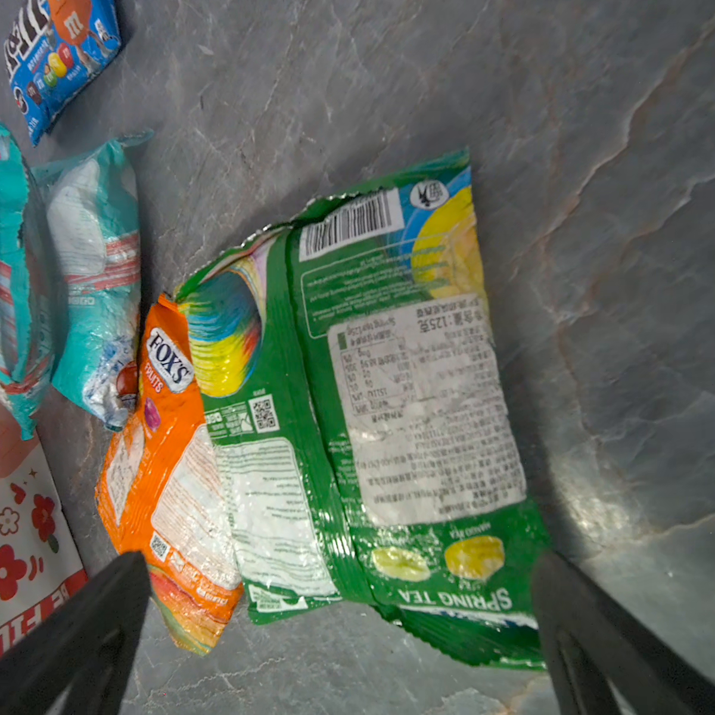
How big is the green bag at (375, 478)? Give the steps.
Physical size ≈ 14.2 cm
Edges: (317, 200), (407, 629)
Size in the image = √((407 − 317)² + (629 − 200)²) = 438 px
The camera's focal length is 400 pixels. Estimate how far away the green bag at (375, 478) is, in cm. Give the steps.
Depth = focal length × physical size / size in the image = 400 × 14.2 / 438 = 13.0 cm
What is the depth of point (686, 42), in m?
0.096
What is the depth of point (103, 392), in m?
0.203
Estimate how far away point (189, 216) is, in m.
0.205
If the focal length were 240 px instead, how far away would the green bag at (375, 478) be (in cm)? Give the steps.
Depth = focal length × physical size / size in the image = 240 × 14.2 / 438 = 7.8 cm
